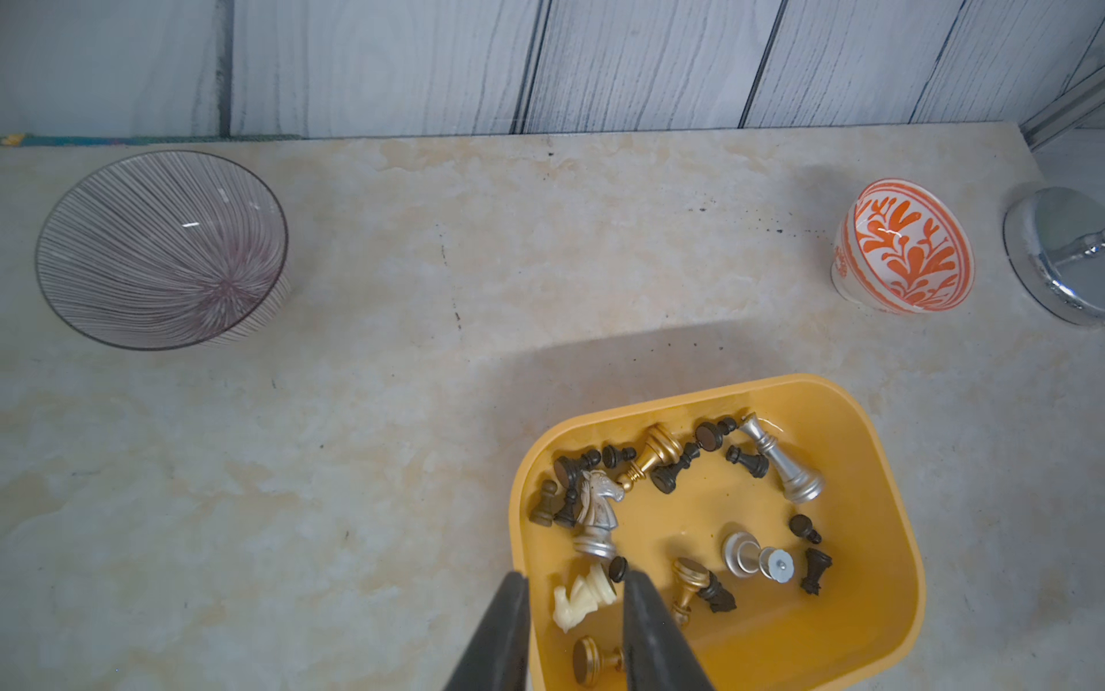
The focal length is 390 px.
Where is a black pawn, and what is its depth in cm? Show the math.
Pixel: (665, 473)
Endpoints: (656, 486), (699, 452)
Size in the image = √((699 − 656)² + (486 − 452)²) = 55 px
True size ≈ 4.1 cm
Distance = focal length × true size ÷ size in the image = 390 × 4.1 ÷ 55 = 29.1 cm
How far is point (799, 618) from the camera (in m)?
0.267
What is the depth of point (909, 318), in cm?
36.8
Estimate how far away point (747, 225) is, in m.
0.362
